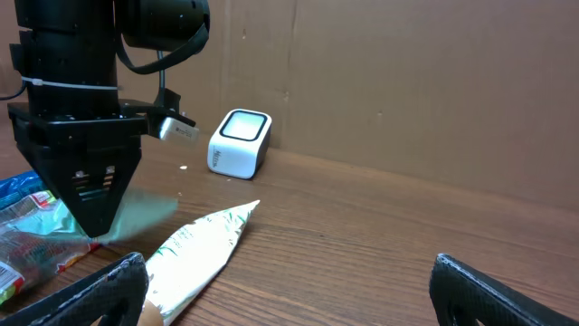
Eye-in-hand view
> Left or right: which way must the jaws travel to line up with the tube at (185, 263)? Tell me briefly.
Measured against the claw, the tube at (185, 263) lies left.
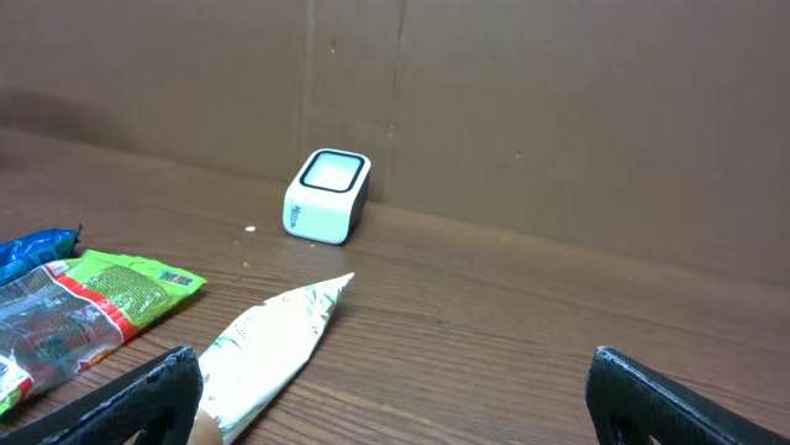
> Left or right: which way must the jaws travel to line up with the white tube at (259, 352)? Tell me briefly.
Measured against the claw, the white tube at (259, 352) lies left.
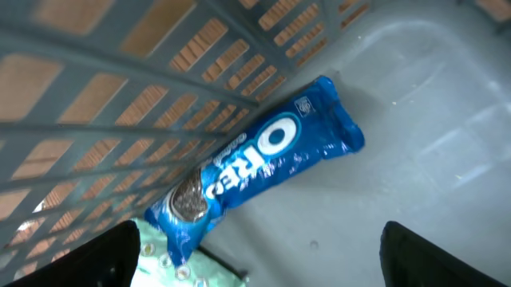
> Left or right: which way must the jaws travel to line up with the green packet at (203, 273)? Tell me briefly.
Measured against the claw, the green packet at (203, 273) lies left.
